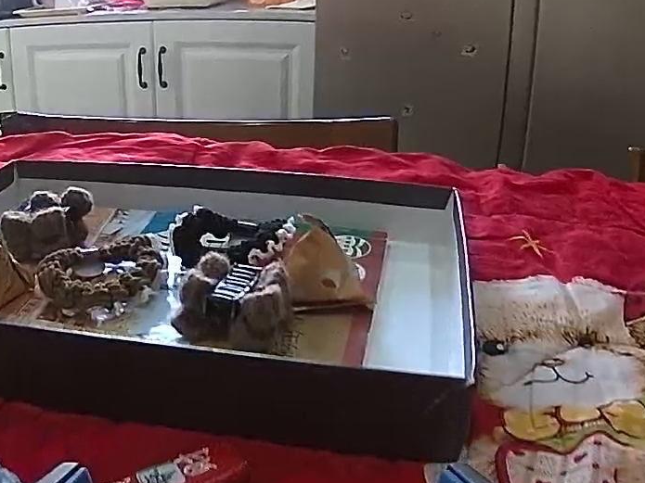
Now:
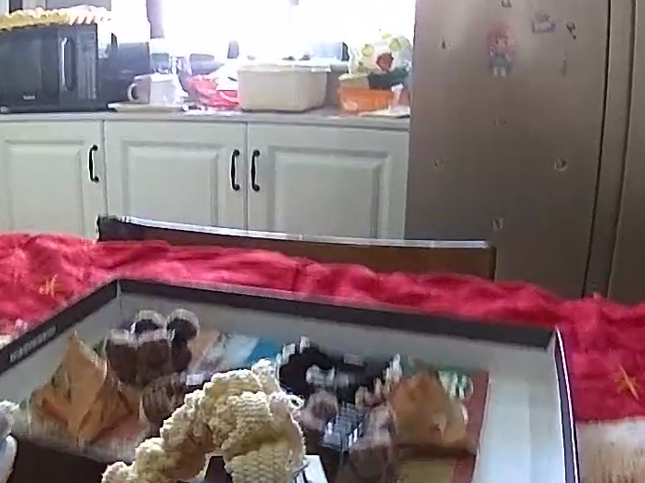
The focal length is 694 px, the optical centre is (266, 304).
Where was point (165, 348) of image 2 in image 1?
[59, 221]
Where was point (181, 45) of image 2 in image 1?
out of view
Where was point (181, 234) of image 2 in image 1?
[81, 122]
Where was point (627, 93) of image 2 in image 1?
out of view
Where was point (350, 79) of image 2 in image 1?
out of view
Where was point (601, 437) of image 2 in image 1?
[503, 294]
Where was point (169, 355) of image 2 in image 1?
[64, 229]
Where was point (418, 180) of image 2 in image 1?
[325, 68]
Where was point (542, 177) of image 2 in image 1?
[451, 63]
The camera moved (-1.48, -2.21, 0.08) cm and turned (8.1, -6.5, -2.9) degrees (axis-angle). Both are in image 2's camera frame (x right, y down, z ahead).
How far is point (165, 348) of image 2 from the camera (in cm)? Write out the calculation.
Same point in image 1: (59, 221)
Lens distortion: too large to triangulate
Depth by eye ≈ 40.9 cm
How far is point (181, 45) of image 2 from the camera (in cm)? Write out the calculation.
Same point in image 1: out of view, so can't triangulate
Depth by eye ≈ 212.4 cm
